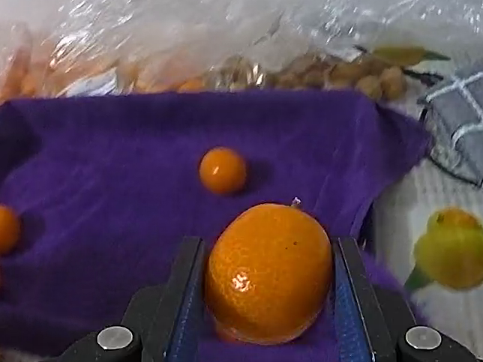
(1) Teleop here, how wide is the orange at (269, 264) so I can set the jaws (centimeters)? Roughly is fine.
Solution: 3 cm.
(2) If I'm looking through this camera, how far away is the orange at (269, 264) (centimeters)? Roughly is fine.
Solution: 10 cm.
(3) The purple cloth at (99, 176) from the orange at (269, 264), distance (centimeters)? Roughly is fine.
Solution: 28 cm.
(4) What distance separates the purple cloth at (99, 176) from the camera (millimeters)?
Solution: 350 mm.
